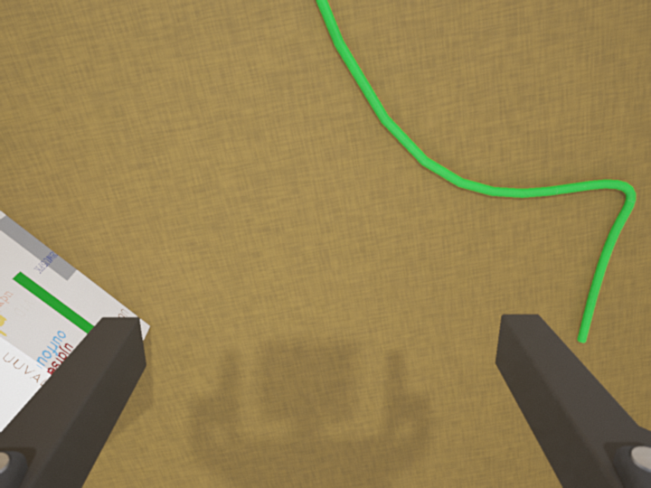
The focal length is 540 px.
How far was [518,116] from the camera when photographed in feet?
0.94

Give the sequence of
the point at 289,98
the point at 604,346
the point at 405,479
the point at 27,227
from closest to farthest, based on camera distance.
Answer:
the point at 289,98, the point at 27,227, the point at 604,346, the point at 405,479

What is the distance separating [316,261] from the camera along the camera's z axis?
0.31 meters

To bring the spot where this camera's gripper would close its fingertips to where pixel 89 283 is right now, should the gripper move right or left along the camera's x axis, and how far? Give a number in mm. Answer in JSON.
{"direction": "left", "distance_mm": 134}

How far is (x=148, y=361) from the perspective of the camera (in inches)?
13.16

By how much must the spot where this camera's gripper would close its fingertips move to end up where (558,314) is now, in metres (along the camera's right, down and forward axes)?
(0.147, 0.022, 0.214)

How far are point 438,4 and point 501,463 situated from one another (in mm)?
307

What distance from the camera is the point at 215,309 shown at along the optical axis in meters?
0.32

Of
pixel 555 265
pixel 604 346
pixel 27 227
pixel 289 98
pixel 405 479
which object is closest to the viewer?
pixel 289 98

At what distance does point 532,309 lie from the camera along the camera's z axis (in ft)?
1.09

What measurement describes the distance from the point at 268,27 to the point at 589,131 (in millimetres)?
178

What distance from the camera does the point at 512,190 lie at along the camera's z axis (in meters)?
0.30

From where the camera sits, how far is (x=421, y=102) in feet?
0.92

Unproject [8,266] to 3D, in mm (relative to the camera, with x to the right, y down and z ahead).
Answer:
(-158, 11, 268)

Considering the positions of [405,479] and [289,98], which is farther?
[405,479]

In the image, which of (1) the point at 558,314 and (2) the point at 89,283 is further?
(1) the point at 558,314

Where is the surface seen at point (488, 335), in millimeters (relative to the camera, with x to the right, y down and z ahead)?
(103, 58, 339)

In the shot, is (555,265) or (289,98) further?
(555,265)

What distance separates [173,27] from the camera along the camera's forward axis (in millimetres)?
260

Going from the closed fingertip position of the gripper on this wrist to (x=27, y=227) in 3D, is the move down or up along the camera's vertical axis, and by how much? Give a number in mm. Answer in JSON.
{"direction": "up", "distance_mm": 31}

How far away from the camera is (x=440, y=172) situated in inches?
11.41

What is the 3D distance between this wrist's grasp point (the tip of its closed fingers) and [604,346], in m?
0.29

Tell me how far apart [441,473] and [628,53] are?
0.29 m

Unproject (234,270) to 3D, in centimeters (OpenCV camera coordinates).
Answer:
(-5.3, 1.6, 31.3)

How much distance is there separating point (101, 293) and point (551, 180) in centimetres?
26.4

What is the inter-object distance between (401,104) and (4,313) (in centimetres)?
21.7

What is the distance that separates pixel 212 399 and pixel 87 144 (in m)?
0.18
